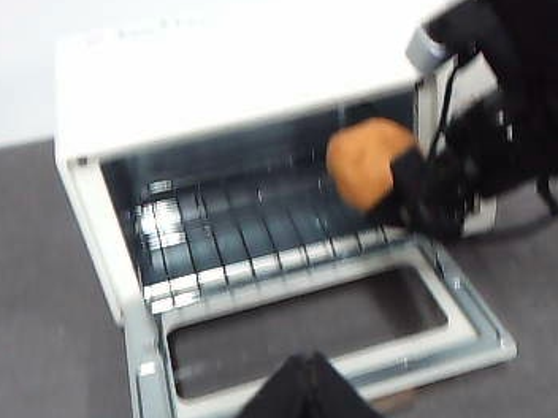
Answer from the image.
The distance from the camera to the spot at pixel (x=8, y=151) is 94 cm.
The spot at pixel (x=2, y=331) lies at a distance from the orange-brown potato near (x=371, y=162) of about 39 cm.
The depth of the spot at pixel (x=100, y=173) is 54 cm.
When the spot at pixel (x=517, y=277) and the orange-brown potato near (x=371, y=162) are compared by camera distance, the farther is the spot at pixel (x=517, y=277).
